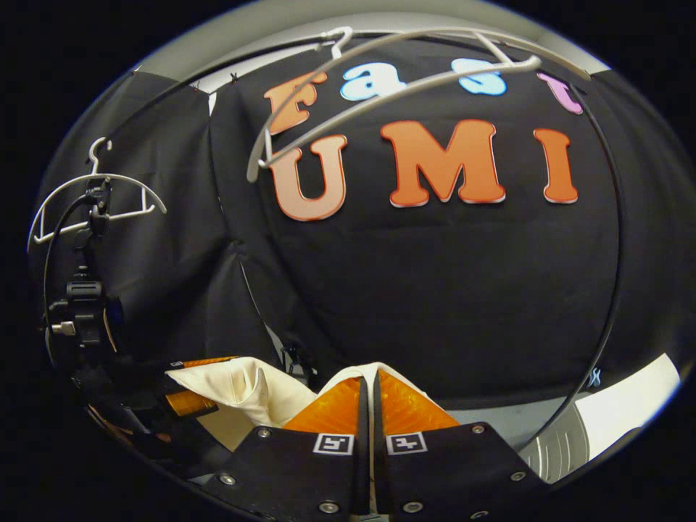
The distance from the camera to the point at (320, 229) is 0.810 m.
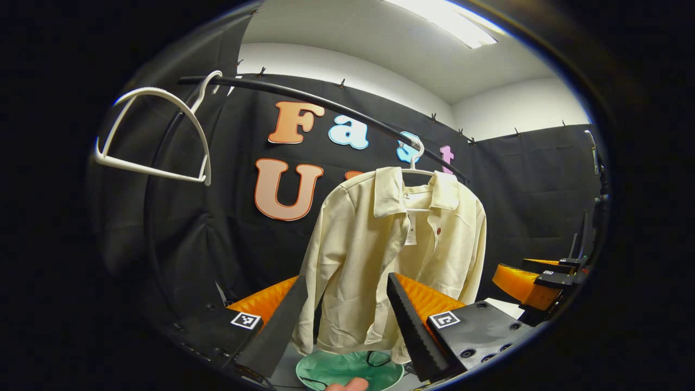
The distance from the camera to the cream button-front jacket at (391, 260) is 0.312 m.
